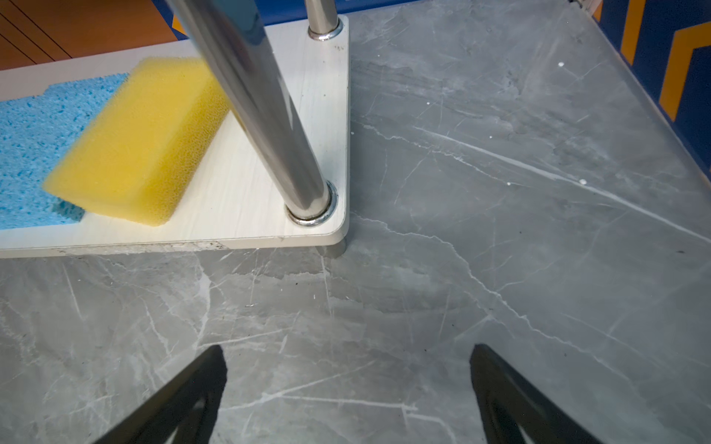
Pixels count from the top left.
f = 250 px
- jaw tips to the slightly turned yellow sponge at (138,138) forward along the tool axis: 9.0cm
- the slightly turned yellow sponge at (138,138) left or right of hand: left
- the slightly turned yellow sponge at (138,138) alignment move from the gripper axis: left by 12.1cm / up by 5.9cm
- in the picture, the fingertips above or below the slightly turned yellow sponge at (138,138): below
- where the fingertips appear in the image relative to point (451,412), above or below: above
